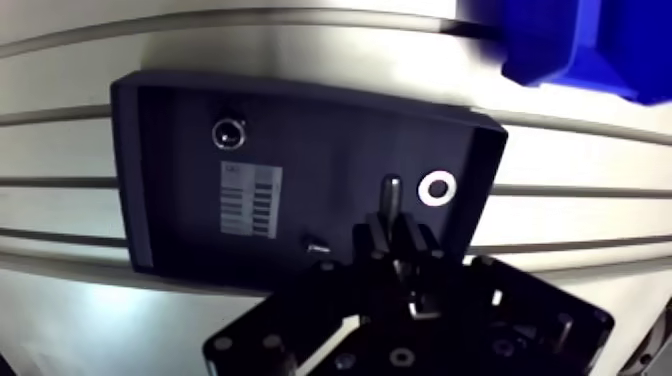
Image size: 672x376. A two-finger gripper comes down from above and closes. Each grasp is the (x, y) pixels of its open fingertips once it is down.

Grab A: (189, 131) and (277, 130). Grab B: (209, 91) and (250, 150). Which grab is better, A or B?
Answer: A

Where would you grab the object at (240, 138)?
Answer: [[193, 134], [273, 123]]

